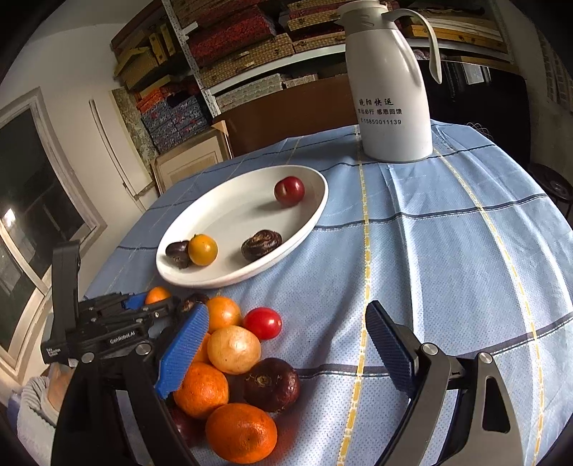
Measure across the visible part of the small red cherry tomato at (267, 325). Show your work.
Physical span ≈ 2.9 cm
Opposite edges: (249, 311), (278, 334)
Apparent span = sqrt((278 - 249)^2 + (334 - 311)^2) = 37 px
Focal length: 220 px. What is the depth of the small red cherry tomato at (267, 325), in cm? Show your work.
Depth = focal length * physical span / apparent span = 220 * 2.9 / 37 = 17.2 cm
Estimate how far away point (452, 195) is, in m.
0.221
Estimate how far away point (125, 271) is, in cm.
36.0
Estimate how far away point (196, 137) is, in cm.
112.9
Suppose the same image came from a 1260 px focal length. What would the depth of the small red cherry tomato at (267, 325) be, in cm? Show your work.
Depth = focal length * physical span / apparent span = 1260 * 2.9 / 37 = 98.8 cm
